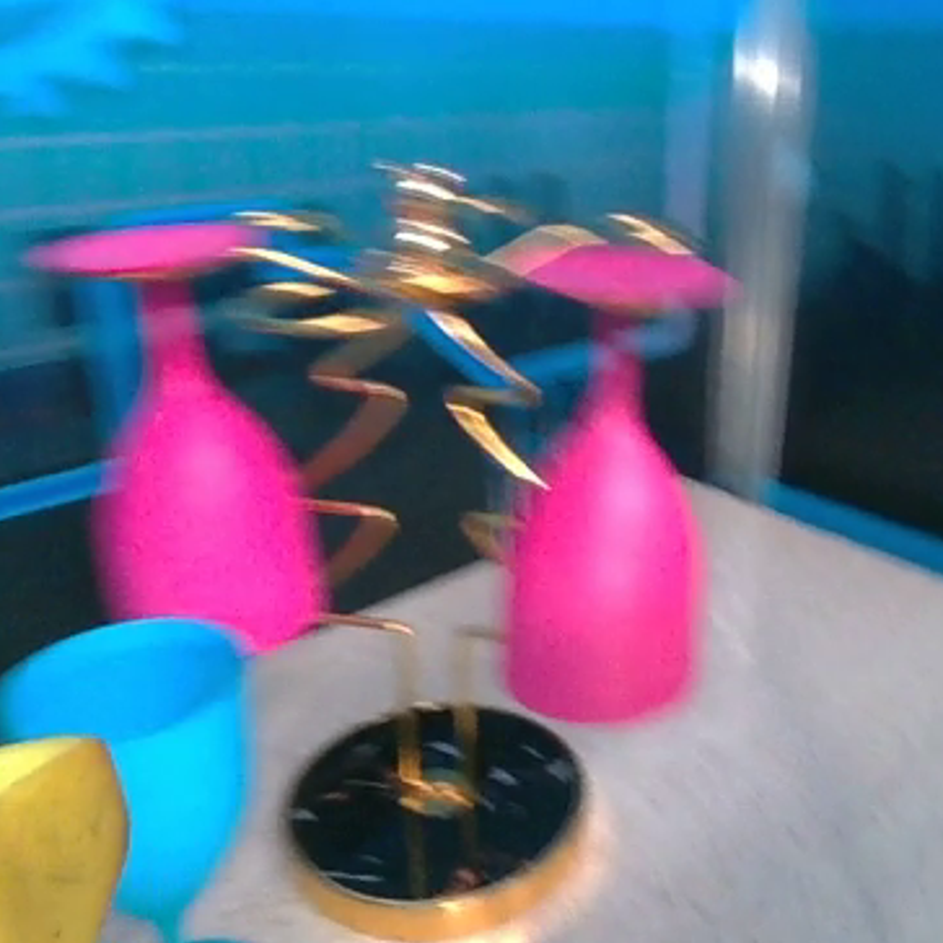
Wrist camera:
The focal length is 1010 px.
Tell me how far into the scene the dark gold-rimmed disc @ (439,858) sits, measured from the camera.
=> It's about 477 mm away.
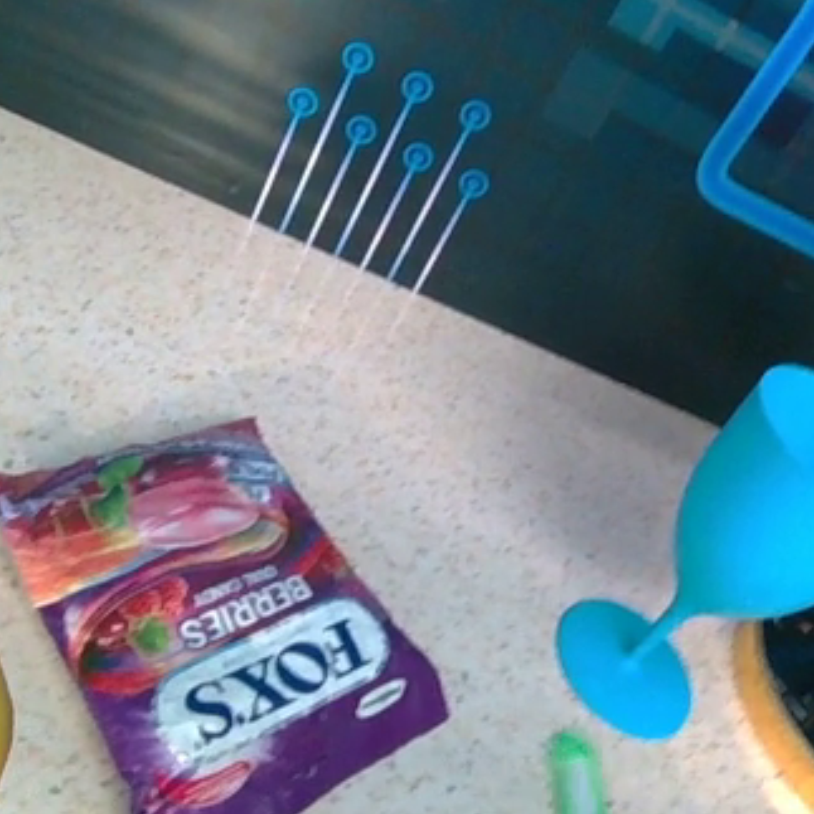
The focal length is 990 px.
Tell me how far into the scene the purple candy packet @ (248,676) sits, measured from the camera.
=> It's about 350 mm away.
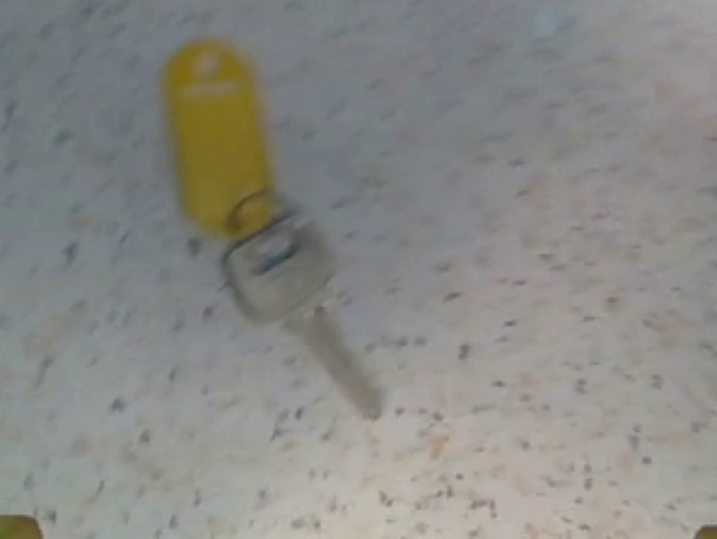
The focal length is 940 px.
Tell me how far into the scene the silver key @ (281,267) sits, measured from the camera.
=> It's about 226 mm away.
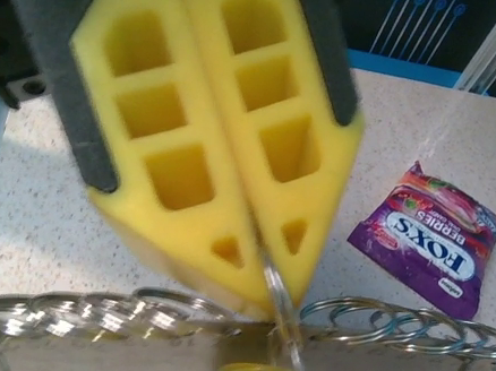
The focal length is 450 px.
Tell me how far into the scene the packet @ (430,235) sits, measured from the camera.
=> It's about 434 mm away.
